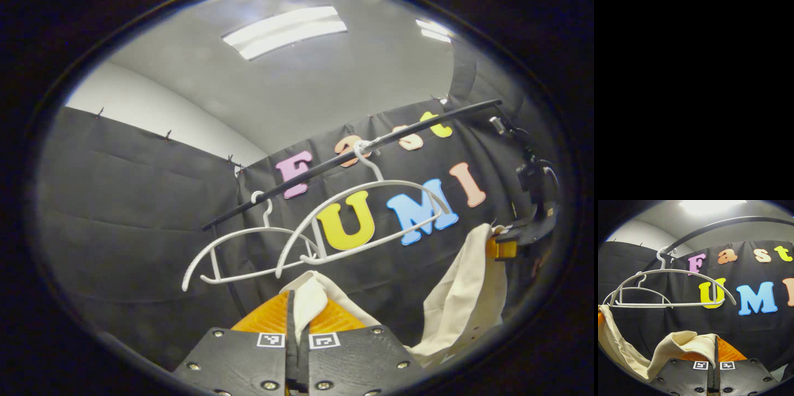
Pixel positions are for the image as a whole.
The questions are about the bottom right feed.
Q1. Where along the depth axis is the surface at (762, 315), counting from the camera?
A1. That's 528 mm.

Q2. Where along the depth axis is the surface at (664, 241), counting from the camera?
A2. That's 1566 mm.

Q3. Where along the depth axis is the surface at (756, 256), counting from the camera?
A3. That's 654 mm.

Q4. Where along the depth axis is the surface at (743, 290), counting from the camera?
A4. That's 671 mm.

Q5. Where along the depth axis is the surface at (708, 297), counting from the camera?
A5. That's 837 mm.

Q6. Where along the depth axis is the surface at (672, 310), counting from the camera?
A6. That's 1009 mm.

